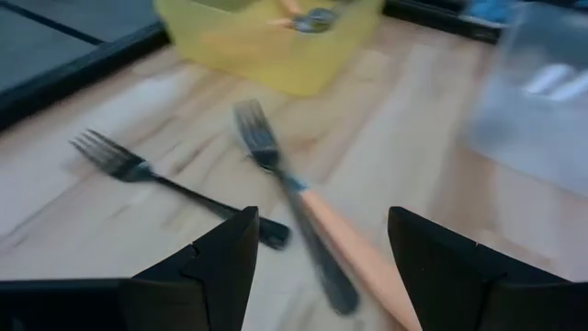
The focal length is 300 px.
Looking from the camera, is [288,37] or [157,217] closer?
[157,217]

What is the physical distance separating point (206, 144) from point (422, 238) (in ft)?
0.65

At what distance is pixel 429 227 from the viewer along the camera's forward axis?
8.6cm

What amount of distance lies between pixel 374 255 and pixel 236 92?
0.650 feet

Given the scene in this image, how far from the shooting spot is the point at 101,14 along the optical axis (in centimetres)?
212.7

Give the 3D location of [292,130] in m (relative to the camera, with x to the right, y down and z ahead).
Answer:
(-0.004, -0.033, 0.259)

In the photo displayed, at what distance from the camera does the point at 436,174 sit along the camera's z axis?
0.767 feet

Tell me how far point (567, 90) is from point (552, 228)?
0.16 metres

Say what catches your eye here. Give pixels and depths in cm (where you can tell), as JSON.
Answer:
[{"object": "orange-handled fork", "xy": [354, 253], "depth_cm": 18.0}, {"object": "clear bin", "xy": [542, 101]}, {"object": "dark fork", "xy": [316, 253], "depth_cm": 18.6}]

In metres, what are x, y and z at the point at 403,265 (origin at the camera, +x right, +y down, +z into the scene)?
(0.034, 0.030, 0.093)

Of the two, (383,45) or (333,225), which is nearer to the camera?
(333,225)

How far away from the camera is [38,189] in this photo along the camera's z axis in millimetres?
207

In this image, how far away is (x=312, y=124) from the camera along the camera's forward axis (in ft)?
0.87

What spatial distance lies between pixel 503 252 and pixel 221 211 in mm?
188

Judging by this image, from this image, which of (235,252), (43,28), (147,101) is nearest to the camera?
(235,252)

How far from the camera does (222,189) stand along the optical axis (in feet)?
0.70

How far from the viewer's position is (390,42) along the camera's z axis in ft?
1.22

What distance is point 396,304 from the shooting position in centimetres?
16.3
